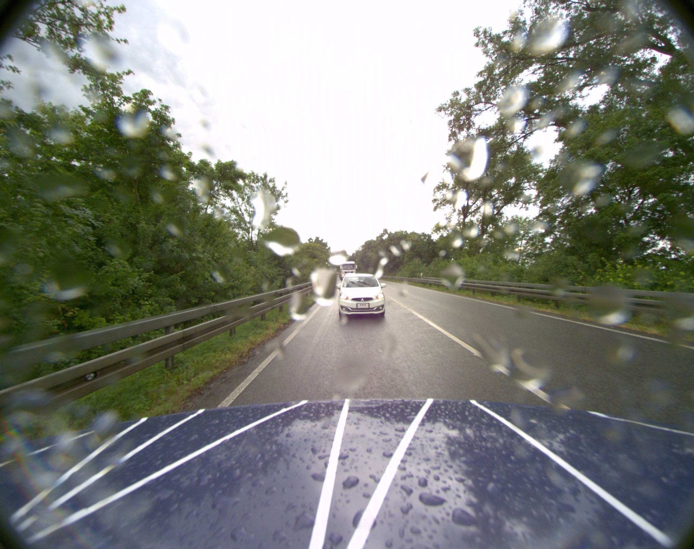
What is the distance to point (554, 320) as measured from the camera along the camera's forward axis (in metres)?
7.66

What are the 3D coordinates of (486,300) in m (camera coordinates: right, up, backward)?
(6.93, -1.14, -12.20)

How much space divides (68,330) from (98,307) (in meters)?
0.55

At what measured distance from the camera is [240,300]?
31.5 feet

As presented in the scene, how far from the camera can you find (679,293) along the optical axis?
6760 mm

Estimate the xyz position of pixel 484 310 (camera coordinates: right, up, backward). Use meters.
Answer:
(5.36, -1.31, -9.62)

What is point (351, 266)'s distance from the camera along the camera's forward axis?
4489 cm

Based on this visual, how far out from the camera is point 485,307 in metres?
10.4

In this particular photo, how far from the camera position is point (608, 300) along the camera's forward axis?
7.82m

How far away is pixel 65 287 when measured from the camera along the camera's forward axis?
15.4ft

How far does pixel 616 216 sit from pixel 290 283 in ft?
58.2

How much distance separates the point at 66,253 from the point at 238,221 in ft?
63.1

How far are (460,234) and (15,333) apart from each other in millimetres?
39210

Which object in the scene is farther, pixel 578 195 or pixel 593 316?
pixel 578 195

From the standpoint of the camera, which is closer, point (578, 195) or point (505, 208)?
point (578, 195)

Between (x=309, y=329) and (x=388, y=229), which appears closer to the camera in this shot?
(x=309, y=329)

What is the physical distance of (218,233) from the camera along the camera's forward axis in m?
10.8

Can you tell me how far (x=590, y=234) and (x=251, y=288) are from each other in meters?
14.7

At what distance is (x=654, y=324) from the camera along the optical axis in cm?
642

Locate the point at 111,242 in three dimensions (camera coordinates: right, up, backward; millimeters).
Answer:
(-5465, 795, -5631)

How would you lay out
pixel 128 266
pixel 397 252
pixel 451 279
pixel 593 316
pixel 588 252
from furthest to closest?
pixel 397 252 > pixel 451 279 > pixel 588 252 > pixel 593 316 > pixel 128 266

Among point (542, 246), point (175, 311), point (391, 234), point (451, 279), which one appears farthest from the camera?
point (391, 234)

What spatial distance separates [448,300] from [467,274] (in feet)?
26.7
